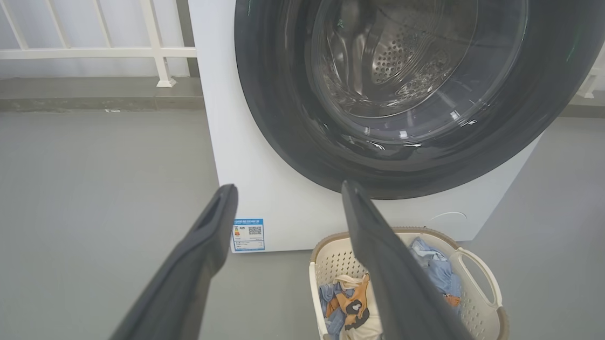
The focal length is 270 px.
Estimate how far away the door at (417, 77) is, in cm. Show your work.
True size ≈ 41.3 cm
Edge pixels: (239, 77), (584, 77)
Size in the image = 584 − 239 = 345 px
Distance from the camera = focal length × true size ÷ size in the image = 270 × 41.3 ÷ 345 = 32.3 cm
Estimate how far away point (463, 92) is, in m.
0.395
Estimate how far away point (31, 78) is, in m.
0.818
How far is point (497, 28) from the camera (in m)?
0.344
